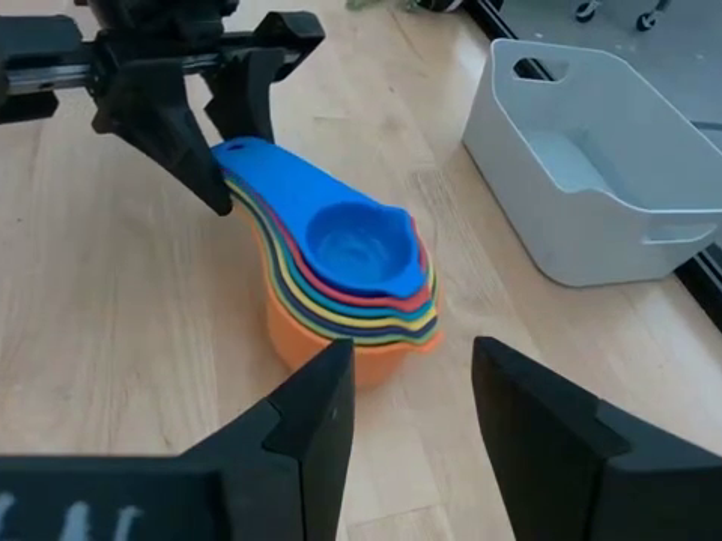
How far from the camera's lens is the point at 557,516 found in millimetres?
68

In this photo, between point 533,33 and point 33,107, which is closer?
point 33,107

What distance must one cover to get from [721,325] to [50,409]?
16.36 inches

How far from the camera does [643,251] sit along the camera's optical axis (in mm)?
315

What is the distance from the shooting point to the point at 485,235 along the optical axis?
0.353 metres

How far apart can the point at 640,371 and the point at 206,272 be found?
0.891ft

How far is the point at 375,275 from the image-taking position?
0.222 meters

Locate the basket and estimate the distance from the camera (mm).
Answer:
[603,151], 428 mm

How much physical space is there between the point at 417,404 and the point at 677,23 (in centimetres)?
446.2

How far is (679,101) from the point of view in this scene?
267.6cm

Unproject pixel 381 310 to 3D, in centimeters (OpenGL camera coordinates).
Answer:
(0.8, -1.7, -20.3)

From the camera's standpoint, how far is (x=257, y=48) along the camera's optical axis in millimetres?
266

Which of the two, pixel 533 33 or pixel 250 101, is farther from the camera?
pixel 533 33

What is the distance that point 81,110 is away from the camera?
0.334 m

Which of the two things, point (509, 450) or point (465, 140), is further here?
point (465, 140)

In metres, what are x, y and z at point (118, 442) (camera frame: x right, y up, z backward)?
(-0.105, -0.074, -0.209)

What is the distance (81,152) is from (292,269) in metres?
0.195

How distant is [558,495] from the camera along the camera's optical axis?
6.7cm
